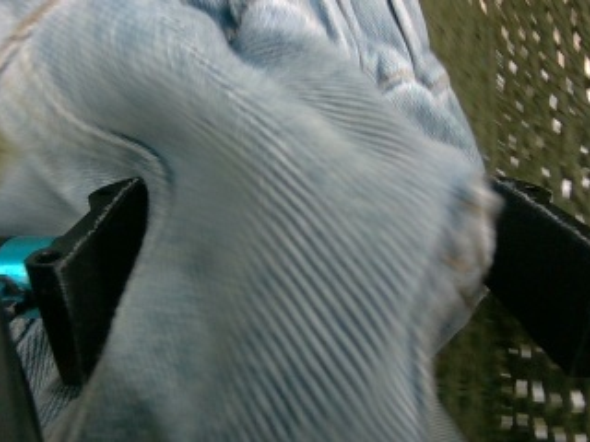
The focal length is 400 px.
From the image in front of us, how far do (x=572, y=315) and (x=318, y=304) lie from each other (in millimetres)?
51

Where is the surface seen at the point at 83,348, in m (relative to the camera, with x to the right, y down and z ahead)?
(-0.040, 0.025, 0.075)

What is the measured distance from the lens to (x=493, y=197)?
0.096 m

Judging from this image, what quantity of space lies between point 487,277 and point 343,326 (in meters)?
0.054

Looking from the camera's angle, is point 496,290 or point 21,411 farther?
point 496,290

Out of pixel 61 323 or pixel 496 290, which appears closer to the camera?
pixel 61 323

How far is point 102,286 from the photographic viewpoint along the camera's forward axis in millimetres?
81

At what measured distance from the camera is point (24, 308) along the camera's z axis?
2.86 inches

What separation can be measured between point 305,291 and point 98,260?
0.044 metres

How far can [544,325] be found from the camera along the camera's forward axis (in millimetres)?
84

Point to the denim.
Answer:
(288,229)

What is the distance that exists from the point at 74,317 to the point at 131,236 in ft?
0.081

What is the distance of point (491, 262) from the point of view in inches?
3.89

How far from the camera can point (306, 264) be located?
0.220ft

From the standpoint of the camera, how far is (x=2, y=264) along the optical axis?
75 mm

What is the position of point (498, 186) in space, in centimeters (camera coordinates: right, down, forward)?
(4.8, -0.8, 9.5)

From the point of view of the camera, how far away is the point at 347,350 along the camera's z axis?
0.208ft

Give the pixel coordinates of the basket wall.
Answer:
(572,91)
